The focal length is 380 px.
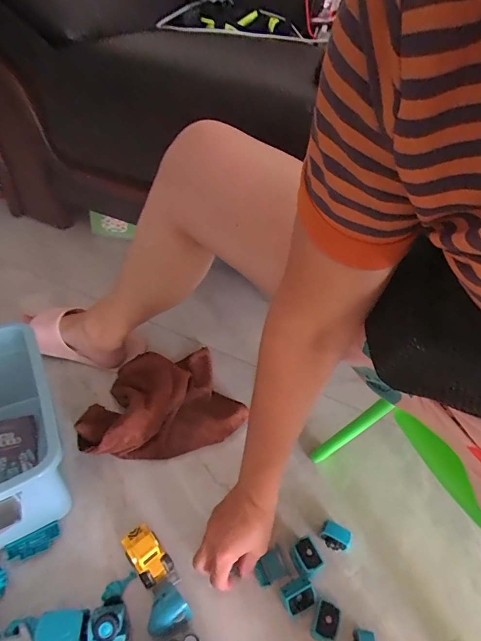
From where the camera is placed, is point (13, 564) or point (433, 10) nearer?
point (433, 10)

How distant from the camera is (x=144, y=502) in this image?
20.79 inches

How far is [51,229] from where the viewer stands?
1.01 metres

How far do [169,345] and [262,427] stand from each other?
1.305 feet

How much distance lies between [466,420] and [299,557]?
11.89 inches

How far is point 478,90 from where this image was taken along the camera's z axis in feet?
0.51

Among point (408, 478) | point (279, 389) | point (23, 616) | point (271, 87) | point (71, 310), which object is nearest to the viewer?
point (279, 389)

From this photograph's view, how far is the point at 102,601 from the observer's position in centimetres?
43.5

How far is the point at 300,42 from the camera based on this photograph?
829 mm

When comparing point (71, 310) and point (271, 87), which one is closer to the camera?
point (71, 310)

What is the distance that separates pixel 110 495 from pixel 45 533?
0.278 feet

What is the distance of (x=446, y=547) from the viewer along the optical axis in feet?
1.65

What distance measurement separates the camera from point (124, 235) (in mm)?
991

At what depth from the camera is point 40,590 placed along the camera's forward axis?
0.44m

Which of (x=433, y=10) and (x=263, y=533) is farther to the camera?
(x=263, y=533)

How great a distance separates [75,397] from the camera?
631mm

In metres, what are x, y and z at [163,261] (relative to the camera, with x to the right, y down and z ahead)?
(-0.102, -0.079, 0.501)

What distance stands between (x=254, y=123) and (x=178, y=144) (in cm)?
47.8

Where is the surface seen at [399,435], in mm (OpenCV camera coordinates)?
(256, 186, 611)

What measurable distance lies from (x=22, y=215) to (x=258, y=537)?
3.334ft

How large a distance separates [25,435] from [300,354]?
461mm

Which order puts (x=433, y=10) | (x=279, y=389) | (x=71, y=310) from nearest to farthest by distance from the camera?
1. (x=433, y=10)
2. (x=279, y=389)
3. (x=71, y=310)

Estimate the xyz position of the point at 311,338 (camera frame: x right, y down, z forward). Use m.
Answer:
(0.060, 0.015, 0.319)
